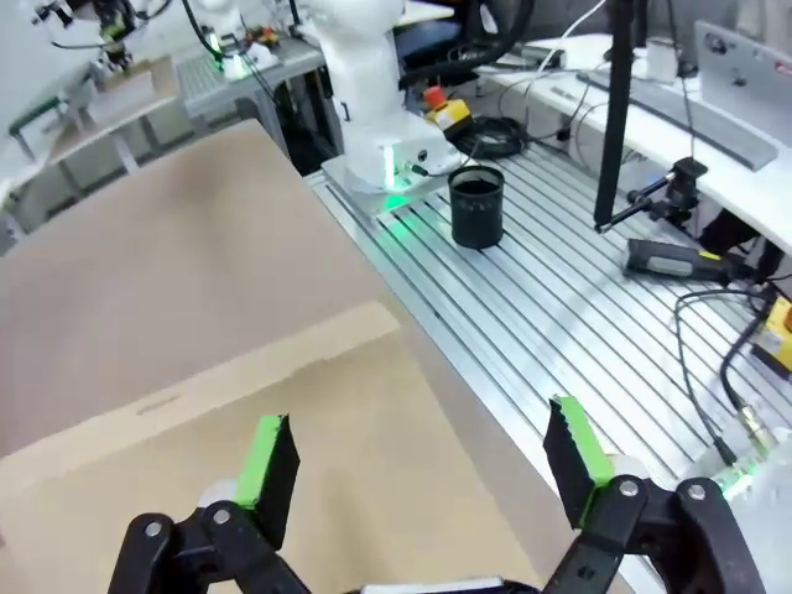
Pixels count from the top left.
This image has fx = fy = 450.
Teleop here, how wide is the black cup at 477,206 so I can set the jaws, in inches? 2.9
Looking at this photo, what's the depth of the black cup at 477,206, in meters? 0.614
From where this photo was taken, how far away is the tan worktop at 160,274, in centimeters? 50.4
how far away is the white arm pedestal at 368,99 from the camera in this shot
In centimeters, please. 66.2
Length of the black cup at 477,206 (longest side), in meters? 0.126
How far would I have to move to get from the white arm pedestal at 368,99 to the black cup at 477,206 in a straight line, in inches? 9.8
